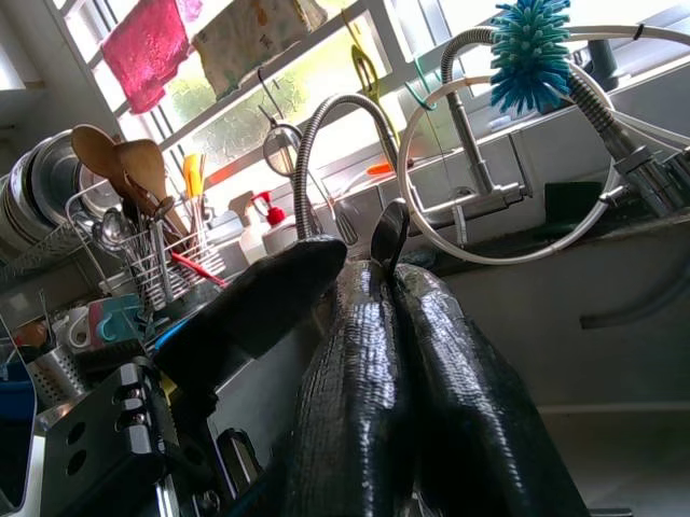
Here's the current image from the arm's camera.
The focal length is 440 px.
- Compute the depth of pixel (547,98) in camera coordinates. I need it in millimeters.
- Around 321 mm.
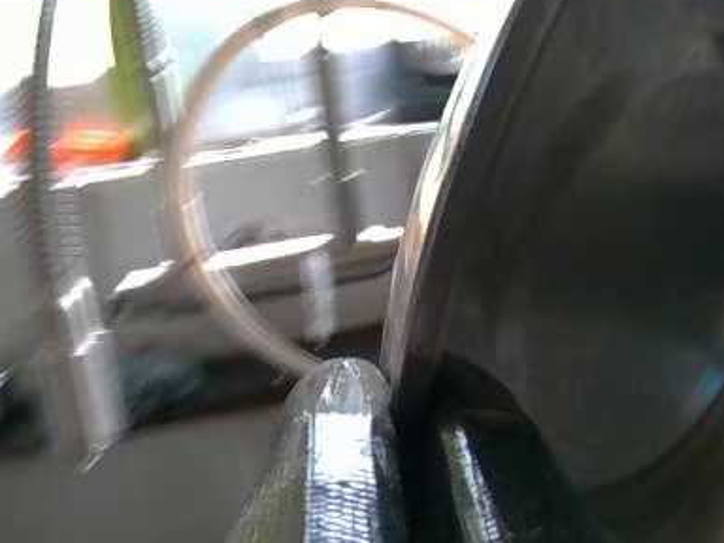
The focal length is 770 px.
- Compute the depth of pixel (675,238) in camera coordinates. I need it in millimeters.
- Around 161 mm.
